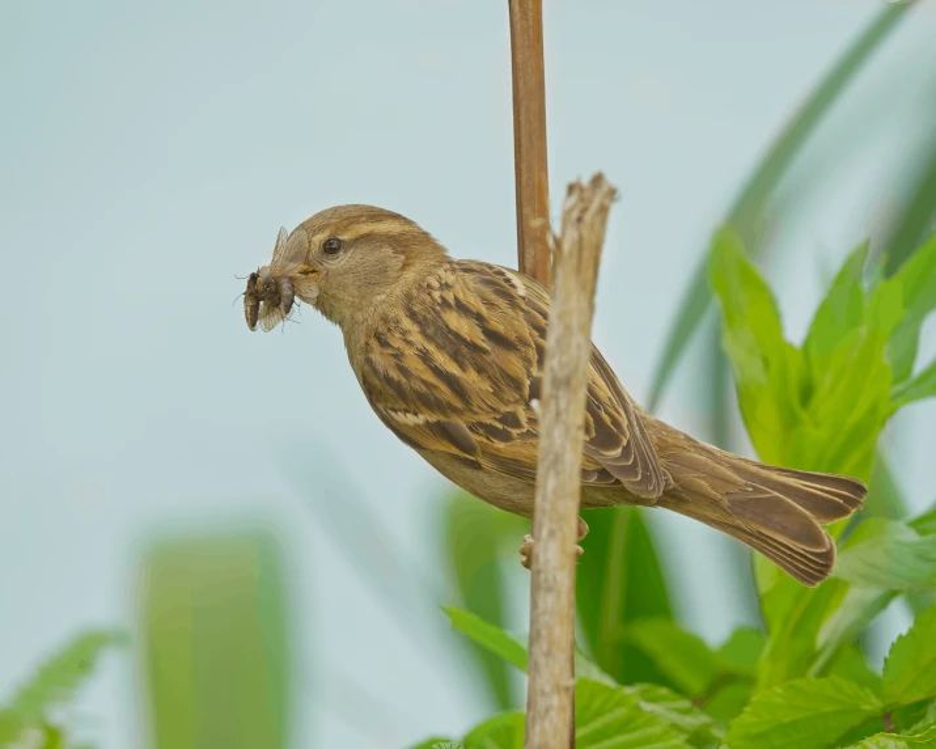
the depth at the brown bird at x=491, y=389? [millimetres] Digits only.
399
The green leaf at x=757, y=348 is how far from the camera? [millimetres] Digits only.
438
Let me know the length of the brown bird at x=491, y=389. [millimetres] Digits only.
144
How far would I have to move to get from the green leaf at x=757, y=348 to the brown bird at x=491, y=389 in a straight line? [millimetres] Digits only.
77
